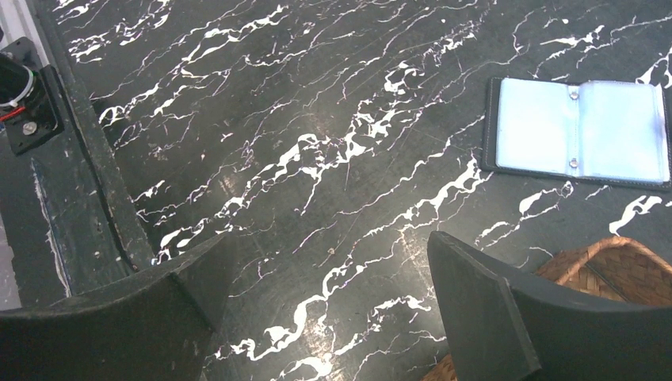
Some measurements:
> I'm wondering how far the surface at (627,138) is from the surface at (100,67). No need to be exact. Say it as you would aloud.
sixty-two centimetres
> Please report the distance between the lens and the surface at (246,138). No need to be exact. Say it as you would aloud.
thirty-nine centimetres
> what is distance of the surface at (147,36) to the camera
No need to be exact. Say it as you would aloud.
forty-seven centimetres
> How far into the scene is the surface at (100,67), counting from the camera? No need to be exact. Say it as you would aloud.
forty-seven centimetres
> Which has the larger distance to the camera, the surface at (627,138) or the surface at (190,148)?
the surface at (190,148)
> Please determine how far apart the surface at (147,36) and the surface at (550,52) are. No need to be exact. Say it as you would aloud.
fifty centimetres
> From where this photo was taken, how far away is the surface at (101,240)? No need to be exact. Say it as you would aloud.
thirty-nine centimetres
